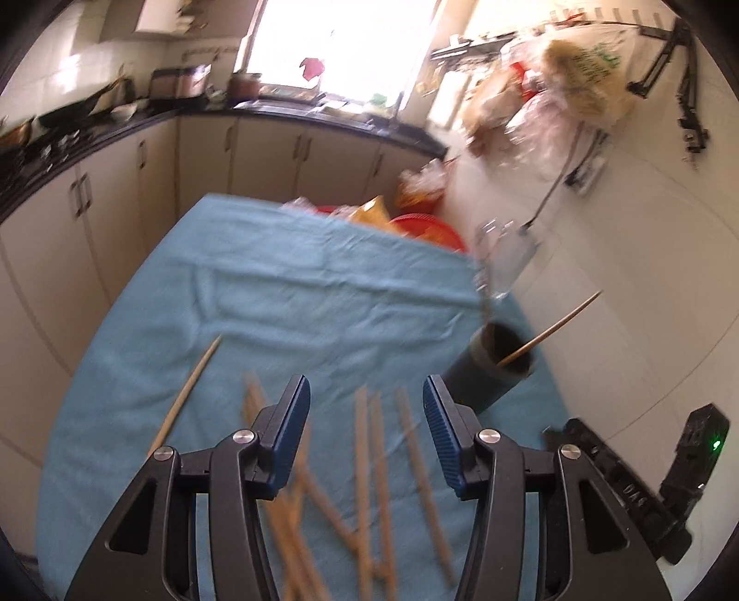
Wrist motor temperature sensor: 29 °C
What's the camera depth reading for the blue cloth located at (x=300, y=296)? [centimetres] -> 38.0cm
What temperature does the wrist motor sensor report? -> The wrist motor sensor reports a temperature of 29 °C.
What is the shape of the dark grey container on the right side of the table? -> Cylindrical, with an open top
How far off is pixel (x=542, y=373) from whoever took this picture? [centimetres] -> 42.7cm
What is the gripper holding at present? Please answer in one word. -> Nothing
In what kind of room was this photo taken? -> The photo was taken in a kitchen.
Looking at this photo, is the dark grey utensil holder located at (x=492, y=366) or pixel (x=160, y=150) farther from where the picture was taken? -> Pixel (x=160, y=150)
